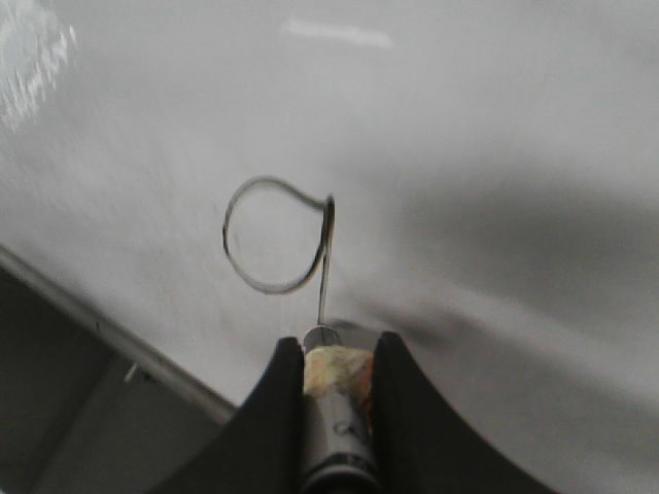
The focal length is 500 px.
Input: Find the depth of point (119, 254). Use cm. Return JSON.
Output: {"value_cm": 27.7}
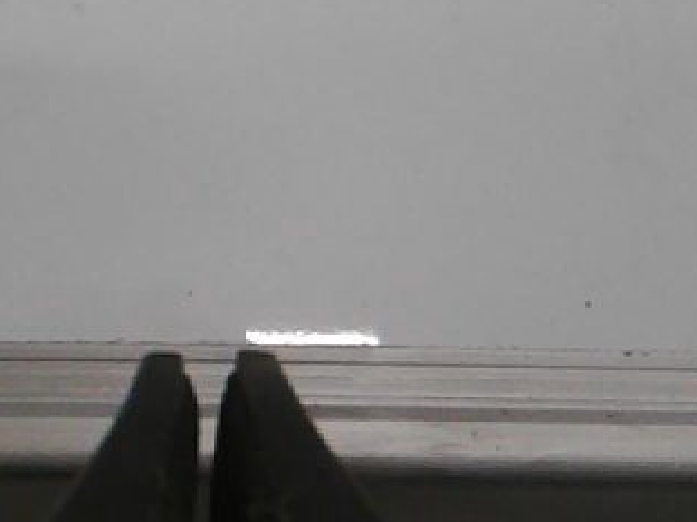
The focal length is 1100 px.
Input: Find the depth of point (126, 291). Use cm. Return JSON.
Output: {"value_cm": 18.6}
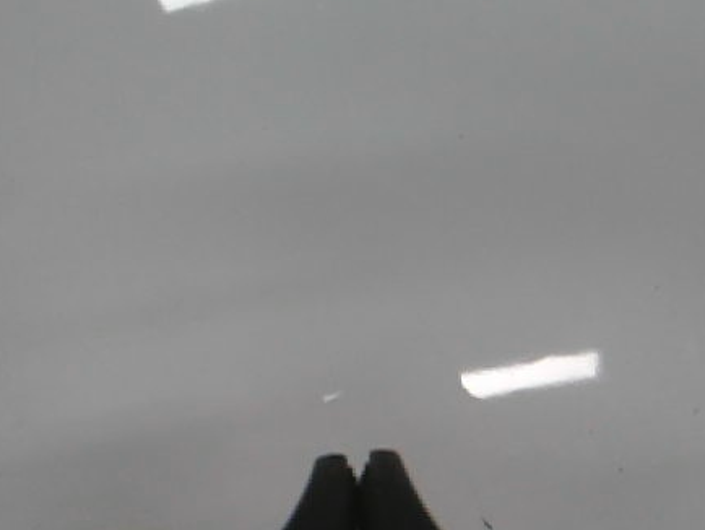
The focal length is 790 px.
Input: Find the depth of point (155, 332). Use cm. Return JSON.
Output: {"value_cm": 21.4}
